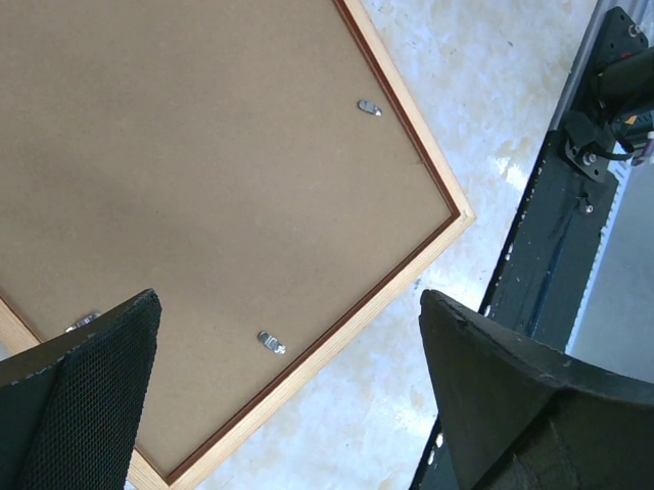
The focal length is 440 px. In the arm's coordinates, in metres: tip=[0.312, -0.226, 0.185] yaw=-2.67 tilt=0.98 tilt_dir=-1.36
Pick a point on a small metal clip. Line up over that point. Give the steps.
Small metal clip: at (264, 336)
Going straight down, the gripper lands at: (202, 286)
Error right in the picture: about 0.045 m
Error up in the picture: about -0.035 m
Picture right, in the arm's axes = (cos(yaw), sin(yaw)) = (cos(-2.67), sin(-2.67)) = (-0.891, -0.454)
Picture up, in the arm's axes = (-sin(yaw), cos(yaw)) = (0.454, -0.891)
Move = error right * picture right + error up * picture up = 0.045 * (-0.891, -0.454) + (-0.035) * (0.454, -0.891) = (-0.056, 0.011) m
Goal = tip + move = (0.312, -0.226) + (-0.056, 0.011) = (0.256, -0.215) m
Distance to move = sqrt((-0.056)^2 + 0.011^2) = 0.057 m
Lined up before the move (within 0.02 m)? 0.057 >= 0.02, so no
